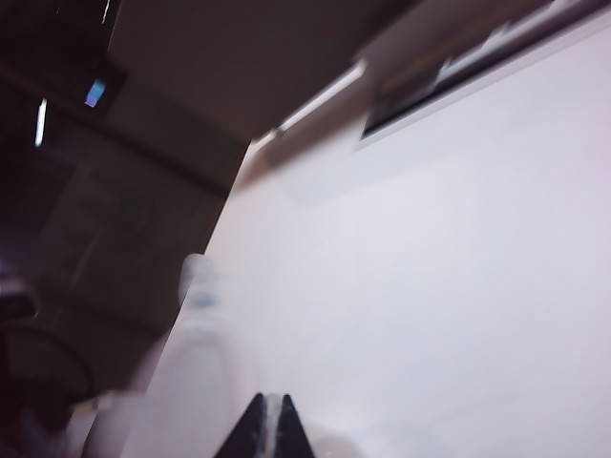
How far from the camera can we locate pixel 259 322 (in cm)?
59.7

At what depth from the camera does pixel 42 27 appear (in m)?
2.568

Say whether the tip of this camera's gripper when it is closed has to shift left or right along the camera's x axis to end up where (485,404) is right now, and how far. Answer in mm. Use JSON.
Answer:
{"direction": "right", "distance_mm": 119}

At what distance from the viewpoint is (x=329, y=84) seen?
2.265 feet

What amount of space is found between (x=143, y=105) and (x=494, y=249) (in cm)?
290.5

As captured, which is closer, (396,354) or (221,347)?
(396,354)

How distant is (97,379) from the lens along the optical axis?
253.9cm

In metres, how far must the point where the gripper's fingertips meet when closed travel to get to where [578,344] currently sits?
0.220

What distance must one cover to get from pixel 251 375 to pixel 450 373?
308mm

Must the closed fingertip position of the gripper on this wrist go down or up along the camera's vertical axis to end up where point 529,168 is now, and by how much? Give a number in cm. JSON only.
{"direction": "up", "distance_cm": 8.2}

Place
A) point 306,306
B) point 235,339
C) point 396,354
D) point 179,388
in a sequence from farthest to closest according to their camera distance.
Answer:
point 179,388, point 235,339, point 306,306, point 396,354

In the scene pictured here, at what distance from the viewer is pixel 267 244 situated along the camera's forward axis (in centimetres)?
69.7

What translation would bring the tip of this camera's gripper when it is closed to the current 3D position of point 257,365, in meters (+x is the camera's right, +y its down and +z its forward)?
(-0.059, 0.137, 0.452)

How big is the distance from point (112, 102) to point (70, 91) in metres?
0.234

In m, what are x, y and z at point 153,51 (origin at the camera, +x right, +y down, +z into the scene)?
(-0.269, -0.302, 0.745)

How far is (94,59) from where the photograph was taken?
8.846 ft

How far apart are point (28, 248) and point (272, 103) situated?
227.0 centimetres

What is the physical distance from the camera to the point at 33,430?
0.865 feet

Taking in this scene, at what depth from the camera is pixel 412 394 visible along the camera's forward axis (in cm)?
32.6

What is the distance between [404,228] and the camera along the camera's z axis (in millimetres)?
423

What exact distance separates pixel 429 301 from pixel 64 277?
2.651 m

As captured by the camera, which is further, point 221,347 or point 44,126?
point 44,126

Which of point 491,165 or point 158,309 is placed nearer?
point 491,165

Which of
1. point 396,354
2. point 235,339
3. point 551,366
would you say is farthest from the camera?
point 235,339

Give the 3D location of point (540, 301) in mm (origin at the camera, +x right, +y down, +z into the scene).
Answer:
(145, 46, 275)

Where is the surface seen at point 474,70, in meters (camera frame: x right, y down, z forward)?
(0.165, -0.159, 0.440)

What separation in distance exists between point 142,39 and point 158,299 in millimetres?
2280
